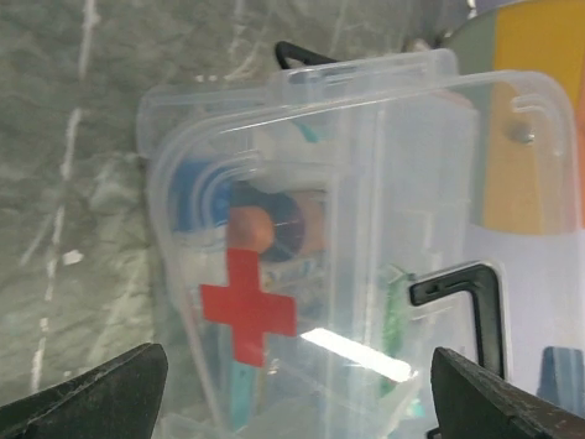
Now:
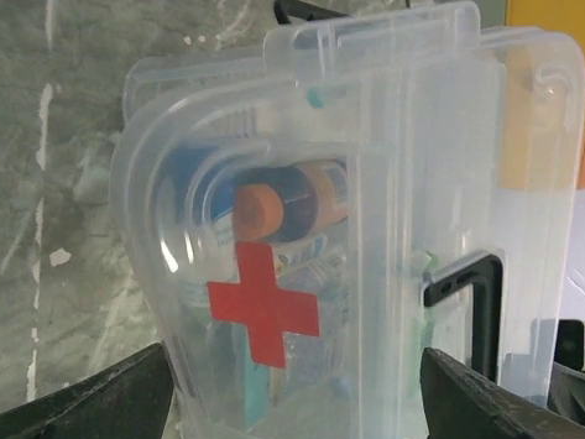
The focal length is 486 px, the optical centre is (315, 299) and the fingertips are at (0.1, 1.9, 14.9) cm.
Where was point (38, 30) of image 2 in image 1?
[74, 63]
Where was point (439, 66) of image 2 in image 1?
[415, 102]
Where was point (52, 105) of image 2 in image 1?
[79, 126]
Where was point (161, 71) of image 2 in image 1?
[173, 96]
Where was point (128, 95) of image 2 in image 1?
[142, 116]
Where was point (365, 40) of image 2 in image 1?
[348, 80]
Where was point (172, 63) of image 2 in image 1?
[183, 91]
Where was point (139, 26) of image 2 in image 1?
[159, 65]
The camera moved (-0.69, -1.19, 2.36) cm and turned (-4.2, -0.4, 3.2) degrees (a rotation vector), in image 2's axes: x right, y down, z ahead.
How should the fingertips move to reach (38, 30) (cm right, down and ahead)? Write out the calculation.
In image 1: (74, 63)
Lens distortion: small
With the camera's turn undone = (74, 63) rotated by (4.2, 0.4, -3.2) degrees = (55, 33)
Shift in x = 55 - 38 = 17 px
Pixels from centre = 55 - 315 = -260 px
Depth = (focal length × move right - pixels from centre × move ahead) / shift = (486 × (-0.69) - (-260) × 2.36) / 17 = (-335.34 - (-613.6)) / 17 = 278.26 / 17 = 16.4 cm
Right of the camera ≈ -9.5 cm
Down from the camera ≈ -9.2 cm
Offset = (right, down, depth) - fingertips = (-9.5, -9.2, 16.4) - (0.1, 1.9, 14.9) = (-9.6, -11.1, 1.5) cm
Would the fingertips close on that exact spot? no
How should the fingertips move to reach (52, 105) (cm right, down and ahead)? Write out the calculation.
In image 1: (79, 126)
Lens distortion: small
With the camera's turn undone = (79, 126) rotated by (4.2, 0.4, -3.2) degrees = (66, 99)
Shift in x = 66 - 52 = 14 px
Pixels from centre = 66 - 315 = -249 px
Depth = (focal length × move right - pixels from centre × move ahead) / shift = (486 × (-0.69) - (-249) × 2.36) / 14 = (-335.34 - (-587.64)) / 14 = 252.3 / 14 = 18.0 cm
Right of the camera = (x - centre x) × depth / focal length = (52 - 315) × 18.0 / 486 = -9.7 cm
Down from the camera = (y - centre y) × depth / focal length = (105 - 299) × 18.0 / 486 = -7.2 cm
Offset = (right, down, depth) - fingertips = (-9.7, -7.2, 18.0) - (0.1, 1.9, 14.9) = (-9.8, -9.1, 3.1) cm
Would the fingertips close on that exact spot? no
